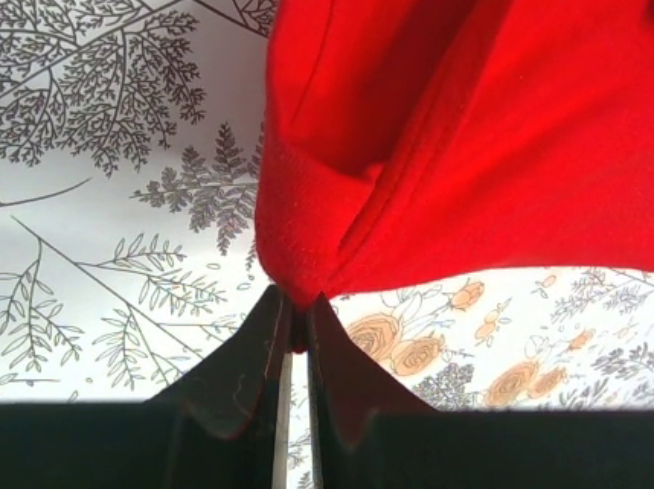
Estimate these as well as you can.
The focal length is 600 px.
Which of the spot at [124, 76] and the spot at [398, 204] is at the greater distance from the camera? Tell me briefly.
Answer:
The spot at [398, 204].
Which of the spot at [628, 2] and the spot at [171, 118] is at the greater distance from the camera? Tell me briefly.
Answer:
The spot at [628, 2].
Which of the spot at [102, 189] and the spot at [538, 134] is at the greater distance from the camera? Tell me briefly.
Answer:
The spot at [538, 134].
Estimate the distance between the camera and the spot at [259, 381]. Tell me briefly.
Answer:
The spot at [259, 381] sits about 0.087 m away.
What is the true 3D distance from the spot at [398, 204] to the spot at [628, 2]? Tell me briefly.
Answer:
Straight line: 0.108 m.
